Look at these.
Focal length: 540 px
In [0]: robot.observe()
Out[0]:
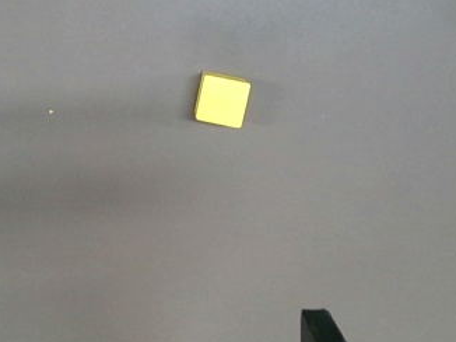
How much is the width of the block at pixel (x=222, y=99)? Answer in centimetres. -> 5.6 centimetres
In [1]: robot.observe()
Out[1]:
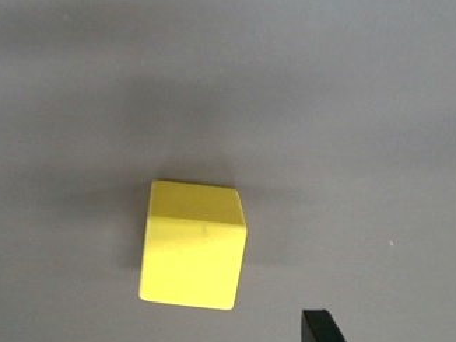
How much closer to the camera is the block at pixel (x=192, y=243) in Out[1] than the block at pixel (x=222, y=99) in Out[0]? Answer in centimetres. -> 30.3 centimetres
